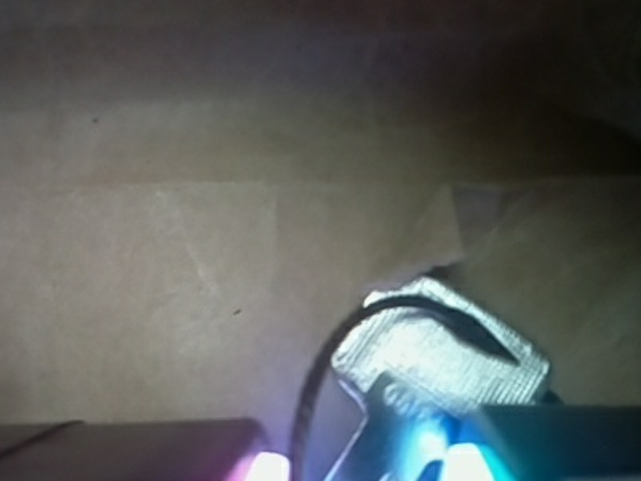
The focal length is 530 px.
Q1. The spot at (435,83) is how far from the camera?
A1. Approximately 3.1 in.

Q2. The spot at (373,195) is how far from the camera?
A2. Approximately 2.9 in.

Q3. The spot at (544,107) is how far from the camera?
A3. Approximately 3.1 in.

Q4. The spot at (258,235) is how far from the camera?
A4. Approximately 2.8 in.

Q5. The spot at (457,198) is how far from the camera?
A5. Approximately 3.0 in.

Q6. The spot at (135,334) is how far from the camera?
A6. Approximately 2.6 in.

